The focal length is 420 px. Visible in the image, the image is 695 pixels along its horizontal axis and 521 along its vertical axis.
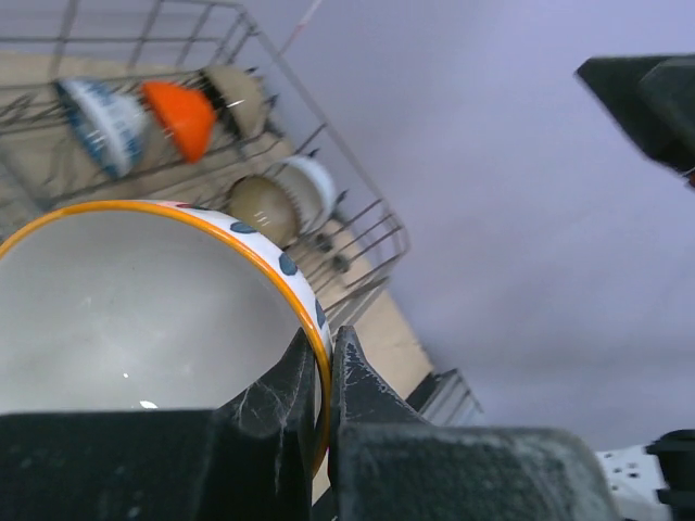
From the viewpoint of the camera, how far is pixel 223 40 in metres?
0.744

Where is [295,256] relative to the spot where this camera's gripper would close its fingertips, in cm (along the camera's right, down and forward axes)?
(-8.6, -3.7, 55.5)

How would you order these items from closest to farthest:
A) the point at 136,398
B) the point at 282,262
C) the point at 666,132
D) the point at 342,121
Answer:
the point at 282,262 < the point at 136,398 < the point at 666,132 < the point at 342,121

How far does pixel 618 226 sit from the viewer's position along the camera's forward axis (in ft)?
2.028

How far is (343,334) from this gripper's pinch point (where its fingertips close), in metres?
0.018

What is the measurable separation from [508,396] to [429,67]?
607mm

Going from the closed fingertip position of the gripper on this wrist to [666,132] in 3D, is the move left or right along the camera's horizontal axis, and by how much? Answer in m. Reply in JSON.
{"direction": "right", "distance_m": 0.201}

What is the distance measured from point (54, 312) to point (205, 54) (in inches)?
29.06

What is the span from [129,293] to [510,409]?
2.587 ft

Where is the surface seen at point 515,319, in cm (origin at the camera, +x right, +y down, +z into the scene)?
(28.6, 9.8, 74.1)

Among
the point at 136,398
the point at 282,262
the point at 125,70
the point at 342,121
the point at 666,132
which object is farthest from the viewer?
the point at 342,121

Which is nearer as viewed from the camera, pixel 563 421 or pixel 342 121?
pixel 563 421

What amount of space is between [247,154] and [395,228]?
300 millimetres

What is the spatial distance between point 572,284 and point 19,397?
2.325 feet

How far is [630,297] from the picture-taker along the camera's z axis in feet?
2.078

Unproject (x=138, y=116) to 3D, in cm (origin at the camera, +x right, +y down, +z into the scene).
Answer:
(-24.1, -16.6, 47.0)

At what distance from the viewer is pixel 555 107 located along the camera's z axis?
0.621 m

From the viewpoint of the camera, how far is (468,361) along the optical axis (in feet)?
2.673

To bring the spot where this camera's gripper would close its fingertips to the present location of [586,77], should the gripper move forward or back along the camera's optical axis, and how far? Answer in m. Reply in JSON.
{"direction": "forward", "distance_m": 0.118}

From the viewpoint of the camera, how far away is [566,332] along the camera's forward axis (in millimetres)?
699

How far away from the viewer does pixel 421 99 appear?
2.393 ft

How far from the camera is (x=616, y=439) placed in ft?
2.290

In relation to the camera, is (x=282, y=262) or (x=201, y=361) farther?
(x=201, y=361)

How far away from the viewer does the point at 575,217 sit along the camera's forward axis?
647mm

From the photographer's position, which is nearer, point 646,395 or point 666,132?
point 666,132

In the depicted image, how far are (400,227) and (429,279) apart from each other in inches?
4.56

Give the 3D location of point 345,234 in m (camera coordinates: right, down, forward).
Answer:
(-0.014, -0.057, 0.832)
